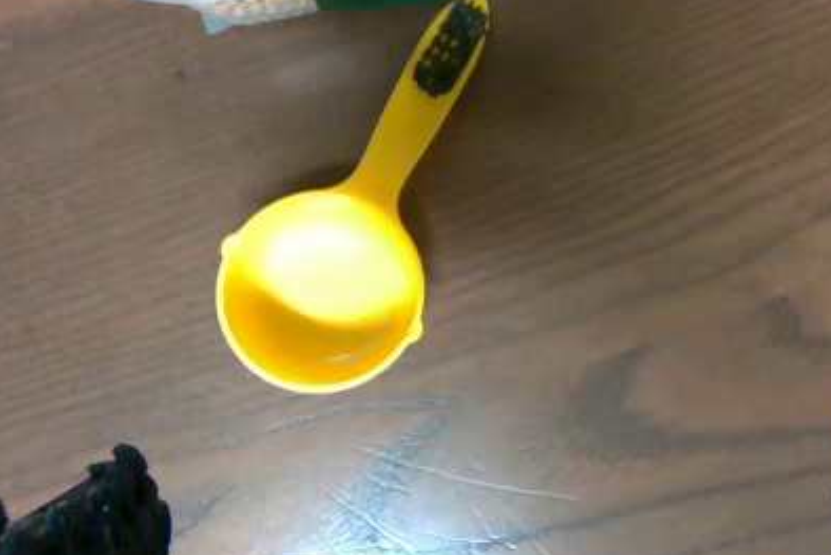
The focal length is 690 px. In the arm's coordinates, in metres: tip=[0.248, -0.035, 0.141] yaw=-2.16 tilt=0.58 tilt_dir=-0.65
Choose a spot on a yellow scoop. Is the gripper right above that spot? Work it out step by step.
Yellow scoop: pixel (319, 273)
Going straight down, the gripper lands at: (461, 412)
Offset right in the picture ≈ -0.048 m
Offset up in the picture ≈ 0.046 m
Picture right, in the arm's axes = (cos(yaw), sin(yaw)) = (cos(-2.16), sin(-2.16)) = (-0.556, -0.831)
Picture up, in the arm's axes = (-sin(yaw), cos(yaw)) = (0.831, -0.556)
Move = offset right × picture right + offset up × picture up = -0.048 × (-0.556, -0.831) + 0.046 × (0.831, -0.556) = (0.065, 0.014) m
New position = tip + move = (0.248, -0.035) + (0.065, 0.014) = (0.313, -0.021) m
Distance to move = √(0.065² + 0.014²) = 0.066 m
Lined up (within 0.02 m)? 0.066 ≥ 0.02, so no
